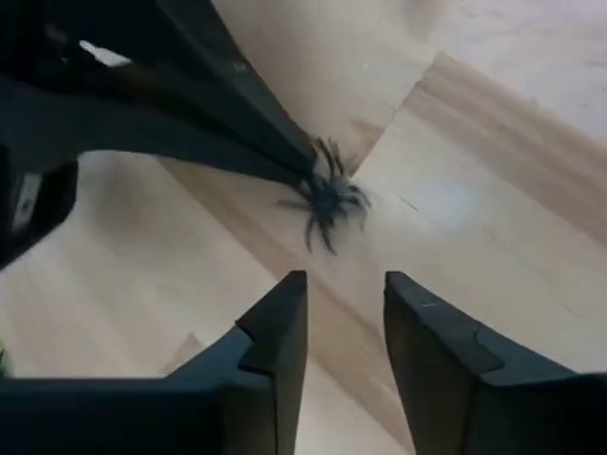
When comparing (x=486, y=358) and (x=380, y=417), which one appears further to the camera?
(x=380, y=417)

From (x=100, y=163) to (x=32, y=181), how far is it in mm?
47

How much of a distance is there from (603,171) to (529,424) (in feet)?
0.244

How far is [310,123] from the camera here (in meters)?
0.132

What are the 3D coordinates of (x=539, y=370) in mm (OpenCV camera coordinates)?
(35, 21, 60)

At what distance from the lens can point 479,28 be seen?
107mm

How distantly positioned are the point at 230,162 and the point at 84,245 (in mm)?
108

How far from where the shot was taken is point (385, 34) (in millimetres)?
119

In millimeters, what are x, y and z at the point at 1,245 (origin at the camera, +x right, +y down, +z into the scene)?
(-104, 6, 144)

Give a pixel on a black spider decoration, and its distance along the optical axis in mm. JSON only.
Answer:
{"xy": [329, 199], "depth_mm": 130}

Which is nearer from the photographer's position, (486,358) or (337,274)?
(486,358)

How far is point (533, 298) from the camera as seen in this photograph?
0.104 m

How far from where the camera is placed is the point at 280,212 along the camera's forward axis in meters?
0.140

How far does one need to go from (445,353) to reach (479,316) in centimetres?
4.8

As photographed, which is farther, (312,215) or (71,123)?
(312,215)

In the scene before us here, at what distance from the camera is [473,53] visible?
10.8 centimetres

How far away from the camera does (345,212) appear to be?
0.128m

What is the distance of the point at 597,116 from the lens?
0.312ft
